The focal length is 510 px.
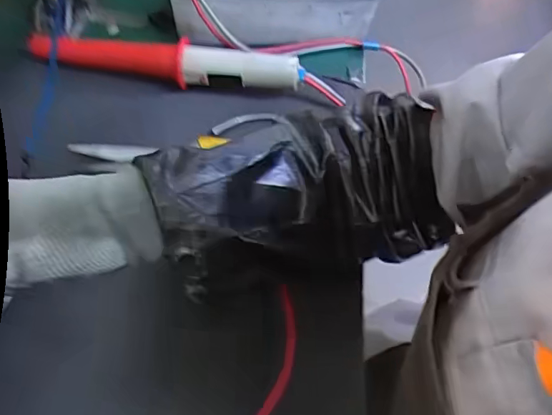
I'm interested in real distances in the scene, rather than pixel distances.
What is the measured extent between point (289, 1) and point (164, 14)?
0.144 meters

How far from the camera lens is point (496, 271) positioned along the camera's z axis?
0.197 meters

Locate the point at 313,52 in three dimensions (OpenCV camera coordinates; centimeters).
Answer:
(4.0, -16.4, 53.7)

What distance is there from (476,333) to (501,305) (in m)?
0.014

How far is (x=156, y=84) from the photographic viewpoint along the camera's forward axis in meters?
0.481

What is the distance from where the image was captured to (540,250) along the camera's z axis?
0.615 ft

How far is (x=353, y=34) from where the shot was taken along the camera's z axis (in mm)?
553

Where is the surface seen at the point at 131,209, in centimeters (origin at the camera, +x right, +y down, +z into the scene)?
(-7.6, 0.1, 26.8)

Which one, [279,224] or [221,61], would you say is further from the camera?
[221,61]

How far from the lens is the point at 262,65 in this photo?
0.462m

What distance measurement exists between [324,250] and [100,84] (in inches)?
11.17

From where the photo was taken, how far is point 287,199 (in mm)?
314

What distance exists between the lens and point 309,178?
0.305m

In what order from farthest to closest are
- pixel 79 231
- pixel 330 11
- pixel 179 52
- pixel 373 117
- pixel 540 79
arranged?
pixel 330 11, pixel 179 52, pixel 373 117, pixel 79 231, pixel 540 79

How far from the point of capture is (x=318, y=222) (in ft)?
1.054

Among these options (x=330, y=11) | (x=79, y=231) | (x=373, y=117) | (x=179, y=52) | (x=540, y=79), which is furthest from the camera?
(x=330, y=11)

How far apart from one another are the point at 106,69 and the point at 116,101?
31 millimetres

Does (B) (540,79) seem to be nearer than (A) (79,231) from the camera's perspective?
Yes

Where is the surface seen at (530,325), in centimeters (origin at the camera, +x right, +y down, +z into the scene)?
(9.3, 4.3, 18.6)

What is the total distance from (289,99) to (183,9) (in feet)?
0.449

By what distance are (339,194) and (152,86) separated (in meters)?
0.252

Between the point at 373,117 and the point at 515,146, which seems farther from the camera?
the point at 373,117

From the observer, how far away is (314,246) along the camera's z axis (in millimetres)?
329
